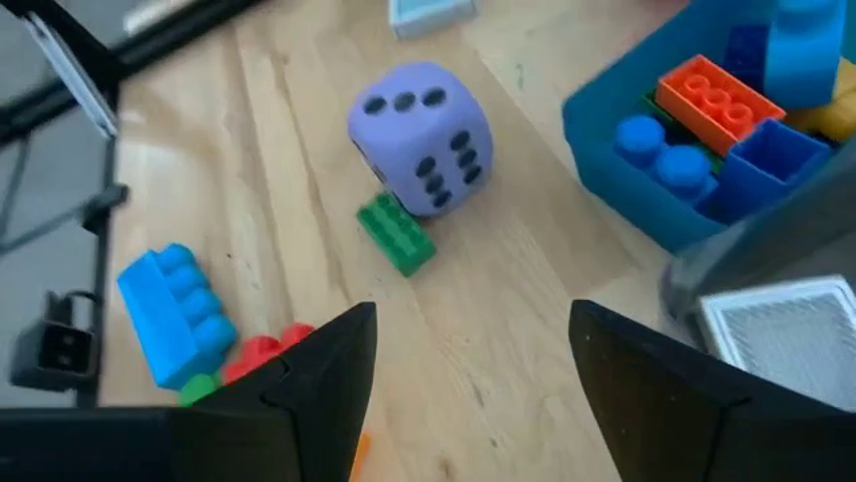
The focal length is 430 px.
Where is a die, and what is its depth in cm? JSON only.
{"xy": [417, 121], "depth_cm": 27.7}
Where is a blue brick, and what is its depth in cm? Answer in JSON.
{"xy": [182, 326], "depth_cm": 31.9}
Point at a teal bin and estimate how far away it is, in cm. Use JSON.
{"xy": [693, 34], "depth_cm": 28.7}
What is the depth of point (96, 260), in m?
0.43
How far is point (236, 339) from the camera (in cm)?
33.6
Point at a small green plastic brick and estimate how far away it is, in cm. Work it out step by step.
Pixel: (396, 233)
Edges: (379, 247), (413, 219)
Size in pixels = sqrt((413 - 379)**2 + (247 - 219)**2) = 44 px
True size ~ 3.2 cm
Distance from the camera = focal length * true size / size in pixels = 430 * 3.2 / 44 = 31.3 cm
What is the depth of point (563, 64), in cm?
36.7
